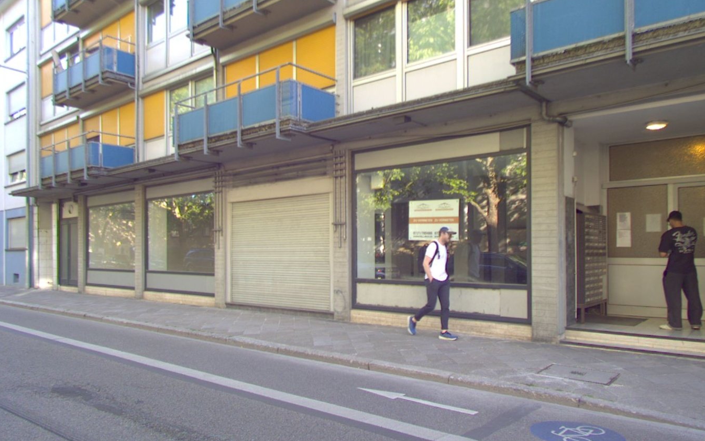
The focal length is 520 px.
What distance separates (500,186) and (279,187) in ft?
24.2

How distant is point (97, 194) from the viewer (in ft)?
57.0

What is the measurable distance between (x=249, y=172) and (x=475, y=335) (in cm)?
657

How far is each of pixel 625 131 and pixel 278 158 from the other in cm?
679

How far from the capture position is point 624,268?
9613 millimetres

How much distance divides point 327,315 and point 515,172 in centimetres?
470

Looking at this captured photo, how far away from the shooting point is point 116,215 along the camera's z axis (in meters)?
18.9

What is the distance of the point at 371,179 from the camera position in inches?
431

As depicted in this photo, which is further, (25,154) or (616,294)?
(25,154)

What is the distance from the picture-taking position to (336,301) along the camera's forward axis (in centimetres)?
1050

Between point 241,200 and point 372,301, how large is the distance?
4492 millimetres

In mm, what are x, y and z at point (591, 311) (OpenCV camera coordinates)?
(4318, 1616, 9684)

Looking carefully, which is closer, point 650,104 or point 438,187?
point 650,104

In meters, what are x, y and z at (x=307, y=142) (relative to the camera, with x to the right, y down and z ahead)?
(-0.93, -1.53, 10.64)

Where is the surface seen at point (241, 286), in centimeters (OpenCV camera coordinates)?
(-272, 156, 1254)

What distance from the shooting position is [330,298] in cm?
1078

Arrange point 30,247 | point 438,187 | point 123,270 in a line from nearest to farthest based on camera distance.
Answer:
1. point 438,187
2. point 123,270
3. point 30,247

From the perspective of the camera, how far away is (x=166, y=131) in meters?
14.8

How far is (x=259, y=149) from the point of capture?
11.2m

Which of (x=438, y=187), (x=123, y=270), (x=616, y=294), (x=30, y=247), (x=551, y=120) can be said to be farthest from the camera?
(x=30, y=247)

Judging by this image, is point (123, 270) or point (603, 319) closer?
point (603, 319)

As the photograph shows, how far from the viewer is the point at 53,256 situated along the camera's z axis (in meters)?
20.8

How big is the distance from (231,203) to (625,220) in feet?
28.0
